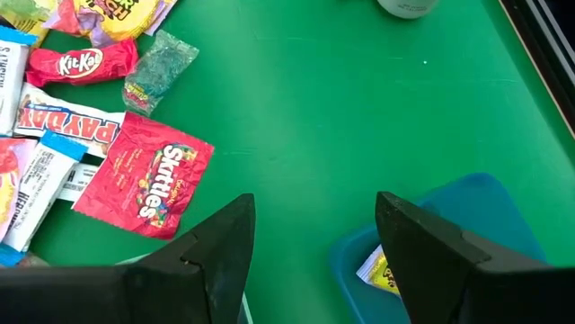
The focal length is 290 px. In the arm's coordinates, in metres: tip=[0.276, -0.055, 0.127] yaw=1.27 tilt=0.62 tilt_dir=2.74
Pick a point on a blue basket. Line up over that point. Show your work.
Blue basket: pixel (484, 207)
Where the gripper would land: (288, 225)
Gap right in the picture ~ 0.131 m
Gap up in the picture ~ 0.010 m
Picture right, in the arm's axes = (cos(yaw), sin(yaw)) = (cos(1.27), sin(1.27)) = (0.296, 0.955)
Picture up, in the arm's axes = (-sin(yaw), cos(yaw)) = (-0.955, 0.296)
Move = gap right * picture right + gap up * picture up = 0.131 * (0.296, 0.955) + 0.010 * (-0.955, 0.296) = (0.029, 0.128) m
New position = tip + move = (0.276, -0.055) + (0.029, 0.128) = (0.305, 0.073) m
Length of the move = sqrt(0.029**2 + 0.128**2) = 0.131 m
Lined up before the move (within 0.02 m)? 0.131 >= 0.02, so no
